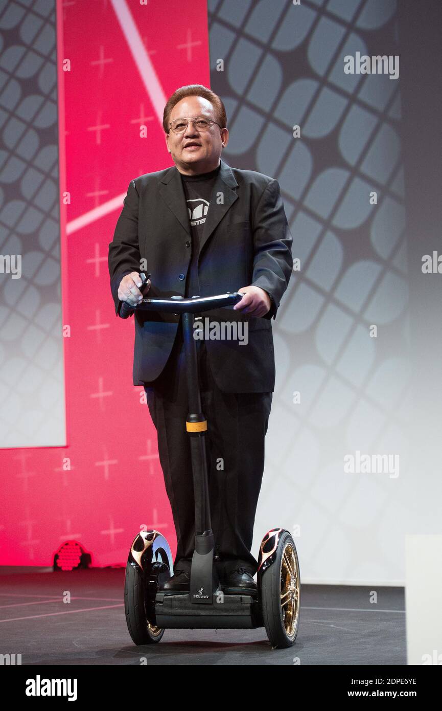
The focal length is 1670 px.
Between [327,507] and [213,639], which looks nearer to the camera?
[213,639]

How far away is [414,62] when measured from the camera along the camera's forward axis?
7.95 m

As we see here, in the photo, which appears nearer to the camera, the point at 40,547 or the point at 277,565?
the point at 277,565

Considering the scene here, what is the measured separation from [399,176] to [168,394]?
10.4ft

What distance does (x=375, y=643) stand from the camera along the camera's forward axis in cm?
530

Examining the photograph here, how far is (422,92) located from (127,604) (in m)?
3.70

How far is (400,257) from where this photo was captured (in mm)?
7937

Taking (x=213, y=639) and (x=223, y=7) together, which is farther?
(x=223, y=7)

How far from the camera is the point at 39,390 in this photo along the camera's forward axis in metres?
9.44

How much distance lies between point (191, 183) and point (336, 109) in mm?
3041

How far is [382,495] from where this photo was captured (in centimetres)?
787

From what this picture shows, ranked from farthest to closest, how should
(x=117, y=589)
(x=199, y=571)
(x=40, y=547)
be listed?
(x=40, y=547)
(x=117, y=589)
(x=199, y=571)

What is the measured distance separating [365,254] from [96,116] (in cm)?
193

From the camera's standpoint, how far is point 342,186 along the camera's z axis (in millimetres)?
8164

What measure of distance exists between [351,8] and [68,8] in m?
1.87

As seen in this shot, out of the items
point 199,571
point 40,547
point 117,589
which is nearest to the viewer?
point 199,571

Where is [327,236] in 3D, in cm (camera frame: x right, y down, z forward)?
(52, -58, 819)

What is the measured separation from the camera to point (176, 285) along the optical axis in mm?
5094

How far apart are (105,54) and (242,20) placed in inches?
37.7

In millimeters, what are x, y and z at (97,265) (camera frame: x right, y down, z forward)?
(-672, -492, 9141)

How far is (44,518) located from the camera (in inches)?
360

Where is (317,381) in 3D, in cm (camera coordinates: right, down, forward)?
(47, 13, 816)

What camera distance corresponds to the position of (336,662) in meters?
4.67
